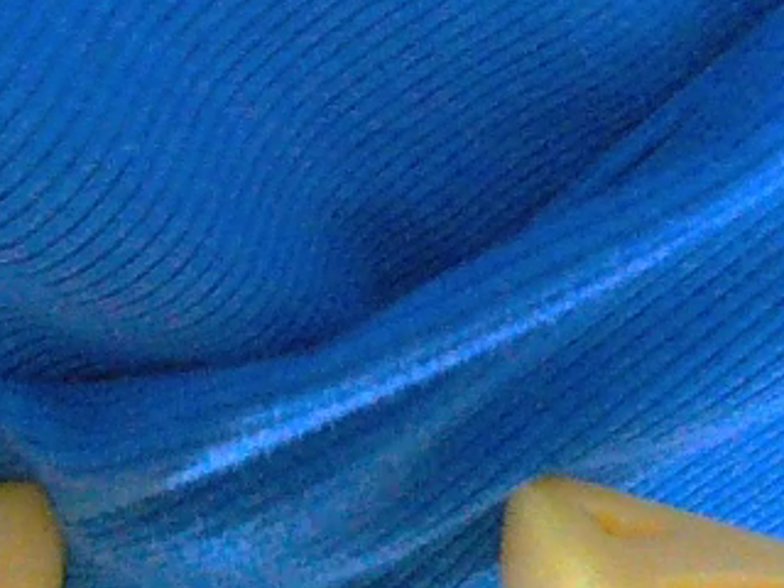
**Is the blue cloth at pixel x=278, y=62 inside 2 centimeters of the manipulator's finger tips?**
no

